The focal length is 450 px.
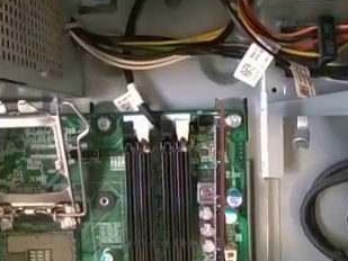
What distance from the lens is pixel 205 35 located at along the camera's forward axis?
24.6 cm

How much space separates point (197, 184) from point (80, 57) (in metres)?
0.097

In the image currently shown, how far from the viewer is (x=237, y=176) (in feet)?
0.812

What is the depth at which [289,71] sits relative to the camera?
0.803 feet

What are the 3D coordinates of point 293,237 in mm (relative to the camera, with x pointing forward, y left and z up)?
(261, -71, -63)

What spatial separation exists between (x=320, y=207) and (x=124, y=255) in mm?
118

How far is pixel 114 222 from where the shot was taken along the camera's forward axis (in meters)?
0.250

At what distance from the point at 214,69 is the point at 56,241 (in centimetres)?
13.2

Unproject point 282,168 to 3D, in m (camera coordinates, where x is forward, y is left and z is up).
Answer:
(0.250, -0.061, -0.021)

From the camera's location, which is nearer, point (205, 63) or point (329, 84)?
point (329, 84)

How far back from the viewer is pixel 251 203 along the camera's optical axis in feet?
0.843

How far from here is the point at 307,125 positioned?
240 mm

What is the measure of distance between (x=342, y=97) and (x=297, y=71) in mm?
92

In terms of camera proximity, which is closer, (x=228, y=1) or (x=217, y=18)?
(x=228, y=1)

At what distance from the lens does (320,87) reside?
22.2 centimetres

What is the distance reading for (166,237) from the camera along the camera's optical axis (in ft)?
0.799

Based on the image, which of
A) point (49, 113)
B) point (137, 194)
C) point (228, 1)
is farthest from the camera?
point (137, 194)

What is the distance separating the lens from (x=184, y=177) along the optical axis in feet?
0.795

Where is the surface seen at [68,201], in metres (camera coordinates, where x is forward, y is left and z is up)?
(0.245, 0.058, -0.039)

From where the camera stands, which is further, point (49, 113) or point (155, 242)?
point (155, 242)

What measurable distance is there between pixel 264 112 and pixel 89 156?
101 millimetres

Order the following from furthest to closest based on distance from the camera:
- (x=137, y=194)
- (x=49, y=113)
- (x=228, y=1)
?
1. (x=137, y=194)
2. (x=49, y=113)
3. (x=228, y=1)
